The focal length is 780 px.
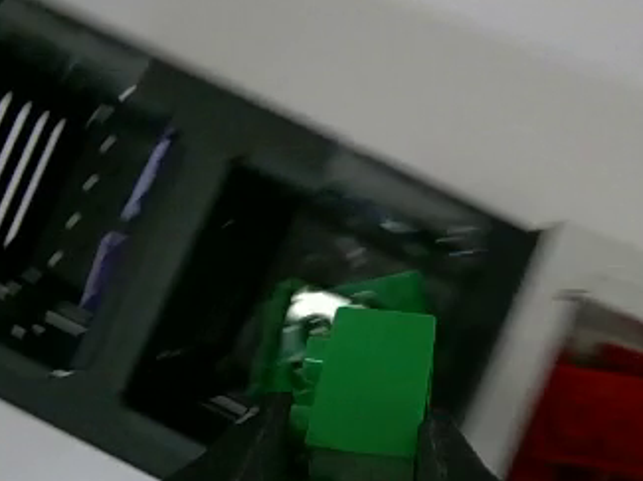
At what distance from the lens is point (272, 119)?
221 millimetres

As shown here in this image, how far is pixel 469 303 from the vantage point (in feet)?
0.689

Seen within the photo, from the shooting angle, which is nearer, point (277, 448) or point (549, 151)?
point (277, 448)

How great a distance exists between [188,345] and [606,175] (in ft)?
0.641

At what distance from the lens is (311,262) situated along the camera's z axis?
0.323 meters

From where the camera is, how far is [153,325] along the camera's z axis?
0.720ft

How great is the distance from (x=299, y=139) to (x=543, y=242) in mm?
72

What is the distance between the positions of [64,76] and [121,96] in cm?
2.0

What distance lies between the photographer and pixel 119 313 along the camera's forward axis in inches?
8.71

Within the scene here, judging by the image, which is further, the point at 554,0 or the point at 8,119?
the point at 554,0

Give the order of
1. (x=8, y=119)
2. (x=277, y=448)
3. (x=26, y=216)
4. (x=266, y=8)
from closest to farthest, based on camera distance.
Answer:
(x=277, y=448) → (x=8, y=119) → (x=26, y=216) → (x=266, y=8)

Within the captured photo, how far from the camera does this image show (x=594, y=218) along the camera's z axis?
1.090 feet

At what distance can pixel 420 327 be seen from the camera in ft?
0.469

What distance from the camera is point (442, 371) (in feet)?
0.685

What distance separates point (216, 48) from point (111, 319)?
175mm

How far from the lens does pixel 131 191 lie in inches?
13.20

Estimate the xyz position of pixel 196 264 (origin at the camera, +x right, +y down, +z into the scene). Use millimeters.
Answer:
(-36, 7, 228)

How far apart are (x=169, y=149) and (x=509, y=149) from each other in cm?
16.6

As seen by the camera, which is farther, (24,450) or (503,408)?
(24,450)

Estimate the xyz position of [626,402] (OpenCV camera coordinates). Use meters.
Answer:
(0.105, 0.056, 0.257)

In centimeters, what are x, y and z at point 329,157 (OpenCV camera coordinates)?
(0.2, -2.2, 21.8)

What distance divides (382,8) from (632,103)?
0.116 metres

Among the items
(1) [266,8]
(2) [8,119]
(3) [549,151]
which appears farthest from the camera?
(1) [266,8]
